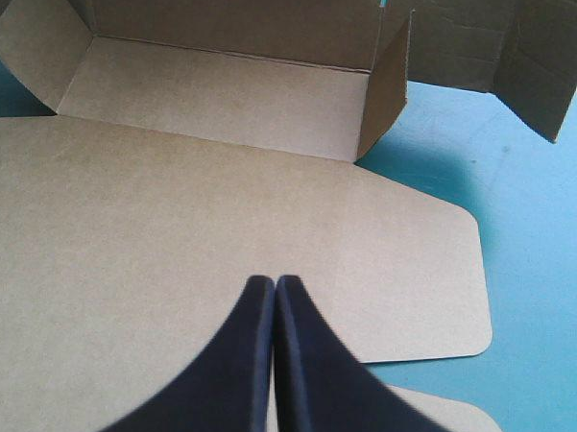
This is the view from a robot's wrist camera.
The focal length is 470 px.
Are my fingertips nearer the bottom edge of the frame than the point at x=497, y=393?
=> No.
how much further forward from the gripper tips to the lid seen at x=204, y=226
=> It's 21.0 cm.
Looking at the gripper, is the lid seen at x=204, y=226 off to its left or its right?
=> Confirmed: left.
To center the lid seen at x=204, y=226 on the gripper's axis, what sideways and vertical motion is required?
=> Go 4.9 cm to the left and 7.8 cm down.
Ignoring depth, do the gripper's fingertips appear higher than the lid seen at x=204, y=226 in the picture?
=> No.
